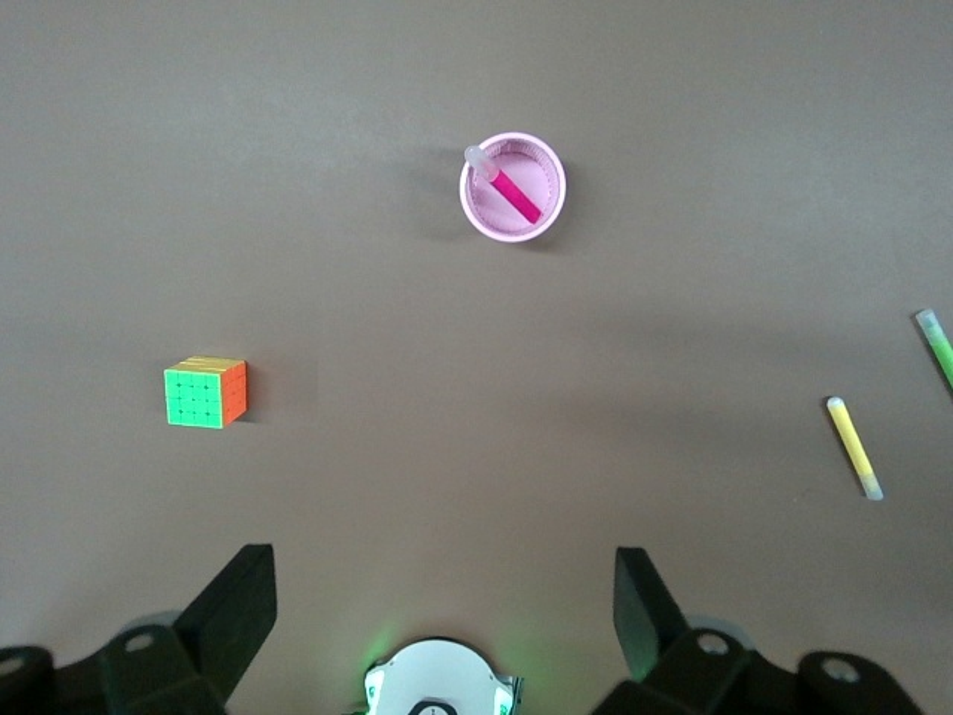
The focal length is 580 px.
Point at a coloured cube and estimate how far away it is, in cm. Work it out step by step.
Pixel: (206, 388)
Edge pixels: (206, 356), (206, 426)
Apparent size = 426 - 356 = 70 px
Actual size ≈ 7.7 cm
Distance = focal length * actual size / apparent size = 580 * 7.7 / 70 = 63.8 cm
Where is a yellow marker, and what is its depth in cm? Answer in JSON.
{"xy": [836, 405], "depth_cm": 61.5}
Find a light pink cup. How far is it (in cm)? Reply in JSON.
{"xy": [524, 164], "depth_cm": 56.6}
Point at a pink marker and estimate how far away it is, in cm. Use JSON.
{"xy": [478, 160], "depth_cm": 47.0}
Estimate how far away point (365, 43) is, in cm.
55.2
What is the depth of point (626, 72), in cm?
54.9
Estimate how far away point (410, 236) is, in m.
0.60
